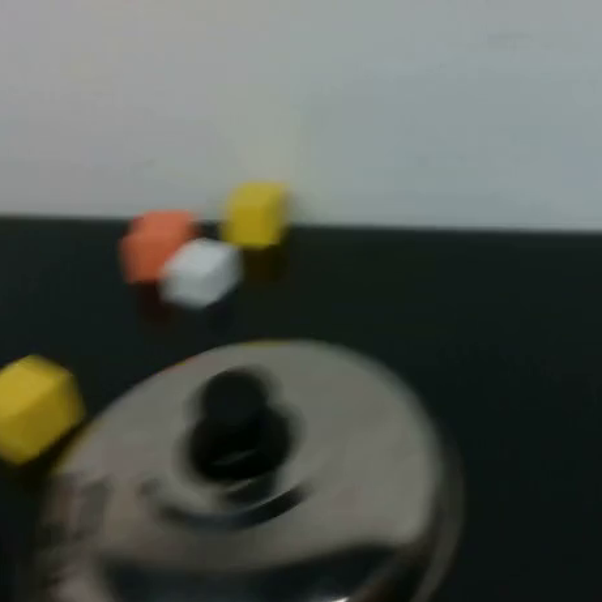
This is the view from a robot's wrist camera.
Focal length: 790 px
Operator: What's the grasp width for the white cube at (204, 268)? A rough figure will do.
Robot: Approx. 5 cm
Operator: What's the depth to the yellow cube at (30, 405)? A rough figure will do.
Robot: Approx. 43 cm
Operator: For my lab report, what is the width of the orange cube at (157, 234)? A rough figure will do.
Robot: Approx. 4 cm
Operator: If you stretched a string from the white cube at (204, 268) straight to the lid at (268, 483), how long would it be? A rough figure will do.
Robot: Approx. 22 cm
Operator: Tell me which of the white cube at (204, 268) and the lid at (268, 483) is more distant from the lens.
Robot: The white cube
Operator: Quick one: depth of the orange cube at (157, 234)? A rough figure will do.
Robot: Approx. 55 cm
